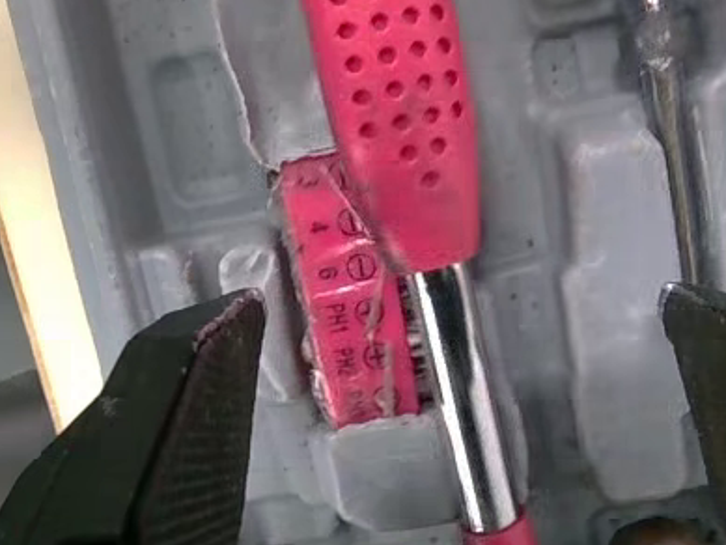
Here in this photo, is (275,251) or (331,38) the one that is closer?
(331,38)

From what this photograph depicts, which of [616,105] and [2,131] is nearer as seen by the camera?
[616,105]

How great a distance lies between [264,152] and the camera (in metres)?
0.122

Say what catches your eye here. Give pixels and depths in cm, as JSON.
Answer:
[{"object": "hammer", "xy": [363, 8], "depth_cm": 10.5}]

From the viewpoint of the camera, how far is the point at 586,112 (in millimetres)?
120

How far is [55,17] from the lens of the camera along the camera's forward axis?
4.85 inches

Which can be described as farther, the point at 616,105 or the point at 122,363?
the point at 616,105

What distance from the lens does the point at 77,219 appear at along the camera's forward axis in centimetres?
12.8

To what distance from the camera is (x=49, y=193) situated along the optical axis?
0.143 m

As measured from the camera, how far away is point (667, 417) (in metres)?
0.125

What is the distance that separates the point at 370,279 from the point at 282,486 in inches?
1.73

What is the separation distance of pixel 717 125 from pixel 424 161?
1.92 inches

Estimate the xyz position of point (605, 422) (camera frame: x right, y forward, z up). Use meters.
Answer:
(0.042, 0.126, -0.026)

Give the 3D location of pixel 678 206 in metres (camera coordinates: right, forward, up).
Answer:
(0.053, 0.120, 0.011)

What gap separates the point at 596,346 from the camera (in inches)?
4.88

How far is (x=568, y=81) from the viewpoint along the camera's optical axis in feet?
0.394

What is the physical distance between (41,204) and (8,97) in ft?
0.069

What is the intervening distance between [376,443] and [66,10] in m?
0.091
